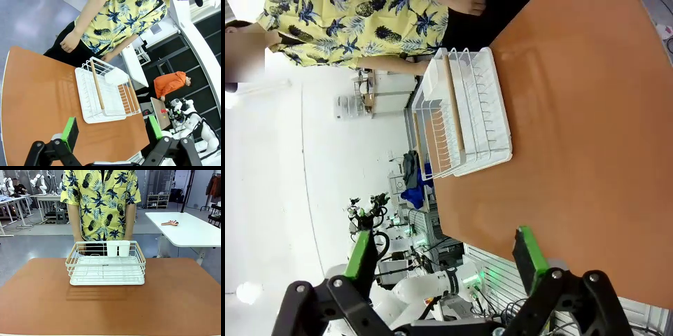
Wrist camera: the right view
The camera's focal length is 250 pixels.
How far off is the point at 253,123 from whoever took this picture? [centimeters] 416.0
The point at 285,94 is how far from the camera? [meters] 4.494
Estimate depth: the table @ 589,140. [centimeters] 38.5
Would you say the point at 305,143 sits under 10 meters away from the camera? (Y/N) Y.
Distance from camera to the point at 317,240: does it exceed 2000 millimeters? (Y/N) Y.
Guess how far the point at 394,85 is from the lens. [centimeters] 487.3
